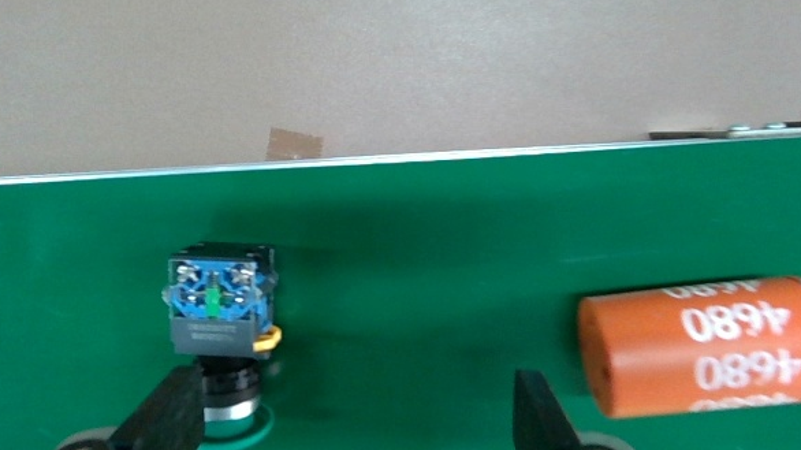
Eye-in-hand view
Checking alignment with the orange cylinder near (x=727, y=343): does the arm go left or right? Right, that's it.
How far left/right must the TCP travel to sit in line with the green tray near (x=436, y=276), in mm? From here, 27 mm to the right.
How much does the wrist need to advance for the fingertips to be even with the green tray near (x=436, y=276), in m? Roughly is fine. Something like 0.06 m.
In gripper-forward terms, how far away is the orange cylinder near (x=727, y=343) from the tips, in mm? 25 mm more.
